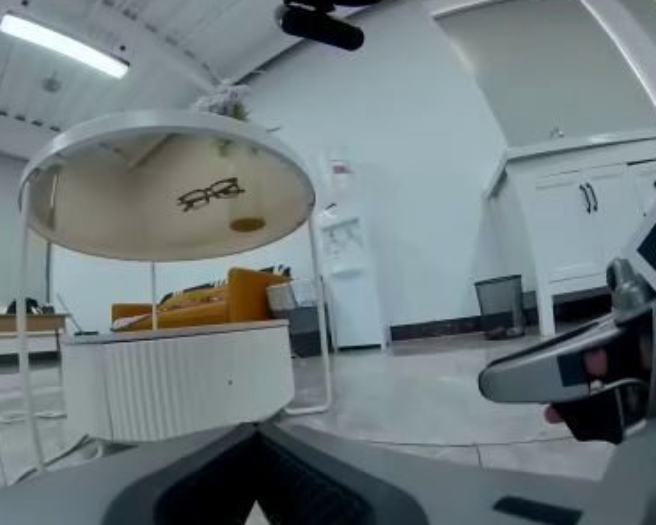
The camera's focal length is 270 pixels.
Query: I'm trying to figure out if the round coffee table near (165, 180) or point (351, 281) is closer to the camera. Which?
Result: the round coffee table near (165, 180)
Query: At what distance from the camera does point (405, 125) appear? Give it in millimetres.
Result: 1895 millimetres
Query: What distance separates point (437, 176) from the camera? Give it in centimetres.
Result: 178.5 centimetres
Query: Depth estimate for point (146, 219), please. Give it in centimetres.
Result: 46.2 centimetres
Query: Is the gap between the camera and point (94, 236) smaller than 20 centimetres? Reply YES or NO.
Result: NO
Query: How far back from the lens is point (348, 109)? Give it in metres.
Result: 2.067 metres
